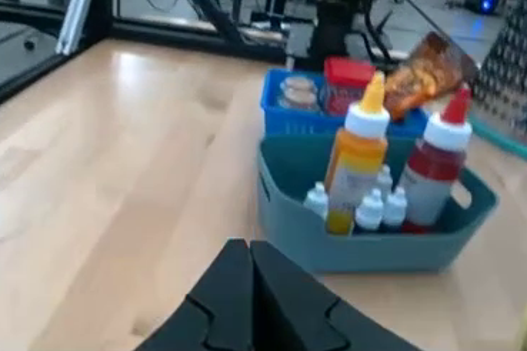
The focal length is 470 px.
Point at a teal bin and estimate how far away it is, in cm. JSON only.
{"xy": [293, 156], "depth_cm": 36.7}
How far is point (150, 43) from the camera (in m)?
0.735
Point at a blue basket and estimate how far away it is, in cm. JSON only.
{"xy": [287, 121], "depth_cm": 41.1}
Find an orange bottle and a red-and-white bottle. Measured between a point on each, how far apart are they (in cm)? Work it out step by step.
Orange bottle: pixel (360, 143), depth ≈ 31.2 cm
Red-and-white bottle: pixel (433, 169), depth ≈ 31.4 cm
Gap across the image ≈ 5.3 cm
Depth gap = 31.4 - 31.2 = 0.2 cm
Straight-line distance = √(gap across the image² + depth gap²) = √(5.3² + 0.2²) = 5.3 cm
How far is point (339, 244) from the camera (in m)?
0.294
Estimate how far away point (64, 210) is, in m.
0.350
